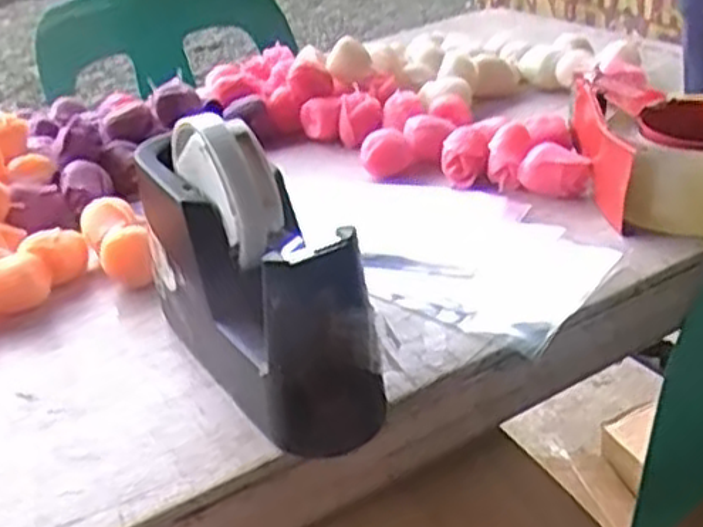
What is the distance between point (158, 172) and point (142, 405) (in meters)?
0.12

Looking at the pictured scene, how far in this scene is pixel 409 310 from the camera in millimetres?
521

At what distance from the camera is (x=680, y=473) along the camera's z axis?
56.5cm

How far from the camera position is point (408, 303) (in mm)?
539

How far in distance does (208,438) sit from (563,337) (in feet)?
0.65

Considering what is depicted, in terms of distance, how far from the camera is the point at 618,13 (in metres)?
2.29

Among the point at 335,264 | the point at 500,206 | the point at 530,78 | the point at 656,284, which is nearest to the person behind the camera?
the point at 335,264

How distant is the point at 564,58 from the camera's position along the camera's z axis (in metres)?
0.81

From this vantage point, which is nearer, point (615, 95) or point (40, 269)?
point (40, 269)

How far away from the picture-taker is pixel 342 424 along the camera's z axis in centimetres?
41.4

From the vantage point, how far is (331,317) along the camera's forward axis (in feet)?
1.28

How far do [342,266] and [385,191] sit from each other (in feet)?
0.93

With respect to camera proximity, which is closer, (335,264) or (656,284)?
(335,264)

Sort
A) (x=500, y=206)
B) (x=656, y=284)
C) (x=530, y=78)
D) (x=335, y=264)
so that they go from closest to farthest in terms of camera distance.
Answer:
(x=335, y=264) < (x=656, y=284) < (x=500, y=206) < (x=530, y=78)

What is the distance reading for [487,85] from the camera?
82.6cm

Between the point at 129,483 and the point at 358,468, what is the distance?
0.11 m

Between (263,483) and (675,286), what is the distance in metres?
0.27

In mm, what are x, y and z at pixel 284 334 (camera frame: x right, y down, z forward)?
(-29, 31, 392)

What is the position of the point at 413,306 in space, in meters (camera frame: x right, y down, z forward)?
(0.037, 0.025, 0.538)

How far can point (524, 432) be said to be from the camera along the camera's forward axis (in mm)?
1529

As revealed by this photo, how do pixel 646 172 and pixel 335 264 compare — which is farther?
pixel 646 172

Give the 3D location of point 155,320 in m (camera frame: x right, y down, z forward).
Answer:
(-0.116, 0.034, 0.546)

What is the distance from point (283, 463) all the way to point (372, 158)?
320 millimetres
